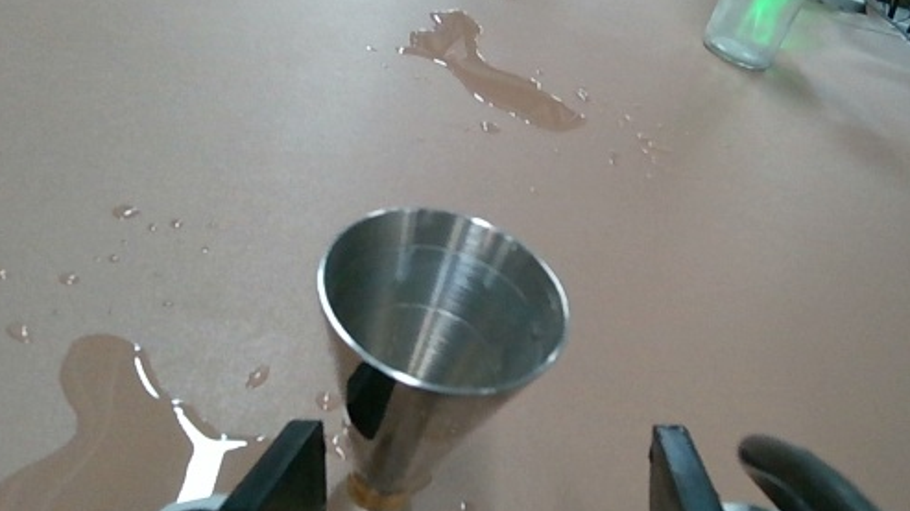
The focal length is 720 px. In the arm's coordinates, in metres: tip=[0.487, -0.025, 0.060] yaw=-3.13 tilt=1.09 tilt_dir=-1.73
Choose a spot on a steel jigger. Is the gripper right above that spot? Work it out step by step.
Steel jigger: pixel (443, 307)
Going straight down, the gripper lands at: (486, 473)
Error right in the picture ~ -0.019 m
Error up in the picture ~ 0.017 m
Picture right, in the arm's axes = (cos(yaw), sin(yaw)) = (cos(-3.13), sin(-3.13)) = (-1.000, -0.012)
Picture up, in the arm's axes = (-sin(yaw), cos(yaw)) = (0.012, -1.000)
Move = error right * picture right + error up * picture up = -0.019 * (-1.000, -0.012) + 0.017 * (0.012, -1.000) = (0.019, -0.017) m
Target = tip + move = (0.487, -0.025) + (0.019, -0.017) = (0.506, -0.042) m
Length of the move = sqrt(0.019**2 + (-0.017)**2) = 0.025 m
Lined up (within 0.02 m)? 0.025 >= 0.02, so no
